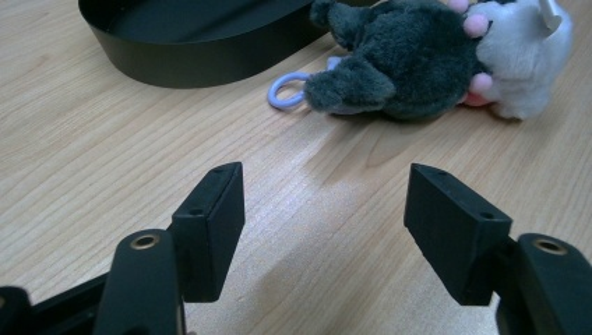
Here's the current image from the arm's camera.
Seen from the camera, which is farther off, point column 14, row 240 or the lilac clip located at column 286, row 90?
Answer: lilac clip located at column 286, row 90
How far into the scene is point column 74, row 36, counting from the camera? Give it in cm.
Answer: 22.7
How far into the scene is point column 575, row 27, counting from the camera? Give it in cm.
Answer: 21.8
